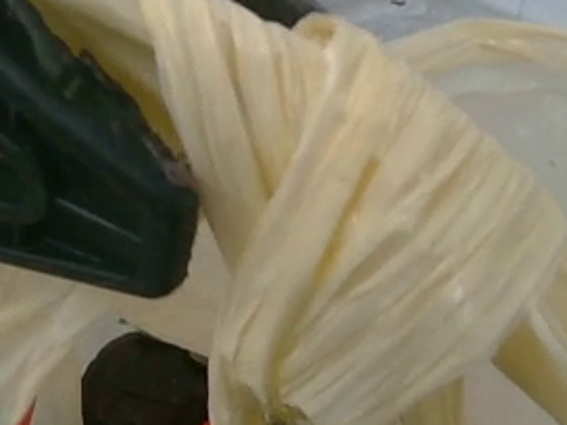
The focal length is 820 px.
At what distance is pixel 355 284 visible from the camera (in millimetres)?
90

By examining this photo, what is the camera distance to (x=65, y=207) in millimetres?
79

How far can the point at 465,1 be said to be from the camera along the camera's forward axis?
0.672m

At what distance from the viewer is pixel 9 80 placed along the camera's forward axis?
0.222 feet

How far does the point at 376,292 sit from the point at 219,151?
0.077 feet

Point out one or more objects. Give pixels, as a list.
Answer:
- knot [344,236]

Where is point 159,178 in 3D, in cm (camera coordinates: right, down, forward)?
(-1.1, -0.3, 7.2)

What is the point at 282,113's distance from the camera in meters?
0.085

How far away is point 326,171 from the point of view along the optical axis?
0.282ft

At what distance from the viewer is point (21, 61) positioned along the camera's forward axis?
0.219 ft

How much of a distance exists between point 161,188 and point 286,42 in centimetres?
2.4

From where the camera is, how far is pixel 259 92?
0.277 ft

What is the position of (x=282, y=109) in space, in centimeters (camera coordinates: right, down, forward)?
(0.0, -1.1, 8.5)
